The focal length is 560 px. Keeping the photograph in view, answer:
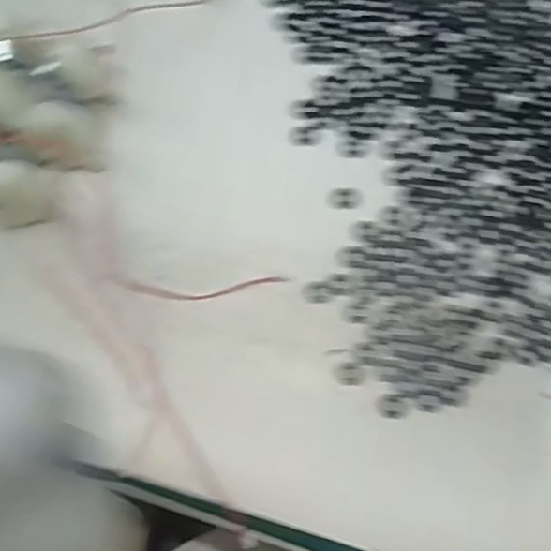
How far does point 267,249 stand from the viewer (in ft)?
0.90

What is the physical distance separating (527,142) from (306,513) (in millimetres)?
209

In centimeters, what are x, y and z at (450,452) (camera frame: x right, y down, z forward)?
(7.9, 7.9, 25.3)

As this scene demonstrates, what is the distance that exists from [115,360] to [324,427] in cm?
10.1

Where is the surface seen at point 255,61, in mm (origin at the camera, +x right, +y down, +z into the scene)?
(-11, -113, 297)

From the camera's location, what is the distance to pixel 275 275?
0.889 ft

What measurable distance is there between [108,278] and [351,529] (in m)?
0.16

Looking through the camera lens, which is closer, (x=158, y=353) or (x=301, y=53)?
(x=158, y=353)

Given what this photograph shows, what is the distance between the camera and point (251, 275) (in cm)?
27.0

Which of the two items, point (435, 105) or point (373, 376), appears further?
point (435, 105)

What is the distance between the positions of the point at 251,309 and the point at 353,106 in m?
0.12

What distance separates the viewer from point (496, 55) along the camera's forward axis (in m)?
0.30

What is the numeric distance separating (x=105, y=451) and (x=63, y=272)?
85 mm

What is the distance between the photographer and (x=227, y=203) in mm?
278

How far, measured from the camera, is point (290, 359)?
0.26m

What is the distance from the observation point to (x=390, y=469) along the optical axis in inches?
9.97

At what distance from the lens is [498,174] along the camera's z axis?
0.28 m

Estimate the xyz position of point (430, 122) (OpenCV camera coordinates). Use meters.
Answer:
(0.080, -0.079, 0.290)

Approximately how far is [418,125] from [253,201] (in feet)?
0.31

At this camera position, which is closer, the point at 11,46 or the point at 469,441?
the point at 469,441

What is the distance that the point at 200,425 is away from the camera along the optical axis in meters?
0.25
